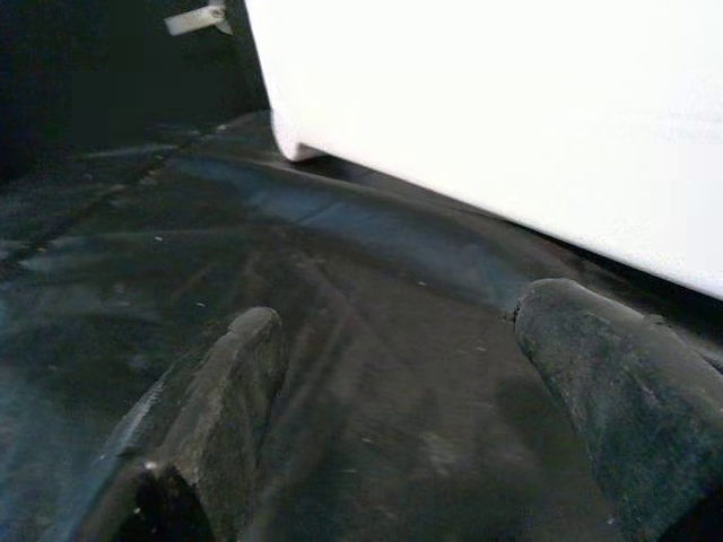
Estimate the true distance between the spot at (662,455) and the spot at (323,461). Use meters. ~0.138 m
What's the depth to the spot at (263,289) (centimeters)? ~27.7 cm
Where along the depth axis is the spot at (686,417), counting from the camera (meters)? ~0.059 m
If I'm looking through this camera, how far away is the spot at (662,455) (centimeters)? ~6.2 cm
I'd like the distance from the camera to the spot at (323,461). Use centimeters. ~17.8 cm
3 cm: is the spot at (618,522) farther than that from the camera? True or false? true
